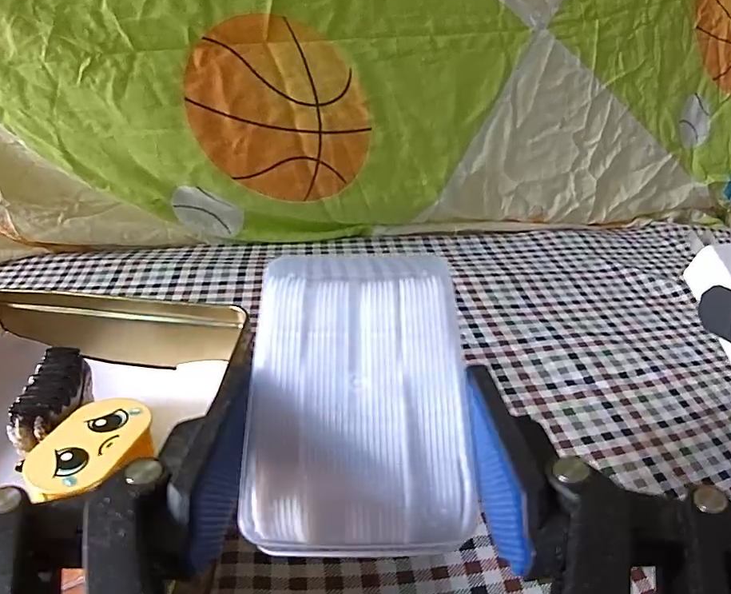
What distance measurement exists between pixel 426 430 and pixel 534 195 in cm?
41.2

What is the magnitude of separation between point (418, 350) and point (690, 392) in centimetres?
24.8

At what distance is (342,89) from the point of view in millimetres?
373

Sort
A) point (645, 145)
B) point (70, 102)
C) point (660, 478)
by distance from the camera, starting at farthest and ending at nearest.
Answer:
point (645, 145) → point (70, 102) → point (660, 478)

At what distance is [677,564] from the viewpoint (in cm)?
6.0

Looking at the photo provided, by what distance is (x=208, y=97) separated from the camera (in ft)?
1.146

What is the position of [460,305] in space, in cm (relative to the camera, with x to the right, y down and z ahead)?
(7.1, 0.7, 36.3)

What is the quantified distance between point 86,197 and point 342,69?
25.4cm

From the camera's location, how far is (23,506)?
2.51 inches

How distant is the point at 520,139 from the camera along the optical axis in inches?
17.02

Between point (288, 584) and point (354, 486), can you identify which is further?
point (288, 584)

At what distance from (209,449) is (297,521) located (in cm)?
2.9

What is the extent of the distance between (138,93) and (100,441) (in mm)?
292

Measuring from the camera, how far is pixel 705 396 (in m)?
0.257

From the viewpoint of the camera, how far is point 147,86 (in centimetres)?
33.3

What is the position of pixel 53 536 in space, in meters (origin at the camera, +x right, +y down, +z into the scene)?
(-0.054, 0.043, 0.065)

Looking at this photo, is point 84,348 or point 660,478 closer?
point 660,478

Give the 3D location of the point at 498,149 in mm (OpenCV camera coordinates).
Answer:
(126, -137, 432)

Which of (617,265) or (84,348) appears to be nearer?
(84,348)

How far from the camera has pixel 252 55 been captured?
0.343 m

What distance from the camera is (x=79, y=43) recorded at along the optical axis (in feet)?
0.984

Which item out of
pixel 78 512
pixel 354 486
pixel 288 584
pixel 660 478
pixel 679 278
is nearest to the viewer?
pixel 78 512

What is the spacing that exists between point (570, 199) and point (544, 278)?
0.421 feet
